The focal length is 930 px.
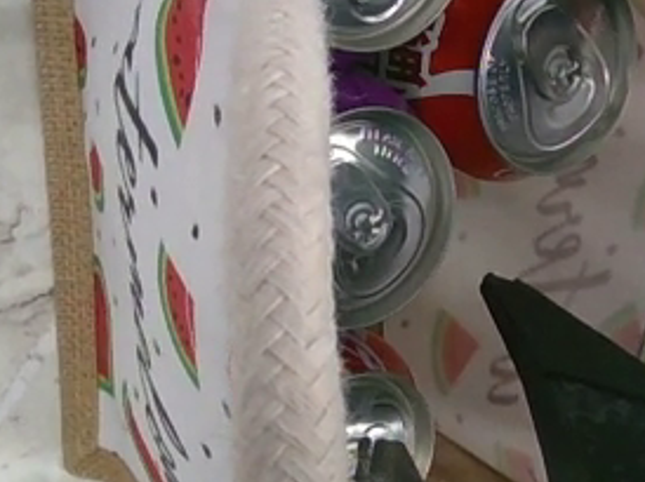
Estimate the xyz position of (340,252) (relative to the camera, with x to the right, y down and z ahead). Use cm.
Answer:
(0.4, 0.3, 21.8)

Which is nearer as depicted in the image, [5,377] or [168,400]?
[168,400]

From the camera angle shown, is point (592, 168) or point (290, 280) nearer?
point (290, 280)

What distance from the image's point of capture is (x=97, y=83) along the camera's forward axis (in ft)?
0.861

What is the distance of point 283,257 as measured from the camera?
0.259 ft

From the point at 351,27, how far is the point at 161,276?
7.6cm

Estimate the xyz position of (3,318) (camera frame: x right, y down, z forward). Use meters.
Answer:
(-0.102, 0.025, 0.302)

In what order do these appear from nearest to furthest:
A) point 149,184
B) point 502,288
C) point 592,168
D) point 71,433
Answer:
1. point 149,184
2. point 502,288
3. point 592,168
4. point 71,433

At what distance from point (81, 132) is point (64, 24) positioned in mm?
31

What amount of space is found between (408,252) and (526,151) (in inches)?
1.65

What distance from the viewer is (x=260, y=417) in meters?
0.074

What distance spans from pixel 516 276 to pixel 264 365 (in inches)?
9.93

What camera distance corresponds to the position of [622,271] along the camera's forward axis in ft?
0.930

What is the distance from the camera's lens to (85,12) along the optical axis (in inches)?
10.76

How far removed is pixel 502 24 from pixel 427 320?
14.9 cm

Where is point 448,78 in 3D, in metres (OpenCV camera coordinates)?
(0.031, -0.039, 0.228)

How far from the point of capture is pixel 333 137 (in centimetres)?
21.1

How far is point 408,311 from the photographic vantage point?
1.163 feet

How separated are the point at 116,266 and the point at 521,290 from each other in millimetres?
117

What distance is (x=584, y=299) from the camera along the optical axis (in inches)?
11.57

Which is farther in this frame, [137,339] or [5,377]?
[5,377]

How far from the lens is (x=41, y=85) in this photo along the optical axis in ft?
0.945

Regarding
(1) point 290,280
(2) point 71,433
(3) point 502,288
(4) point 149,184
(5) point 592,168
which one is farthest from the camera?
(2) point 71,433
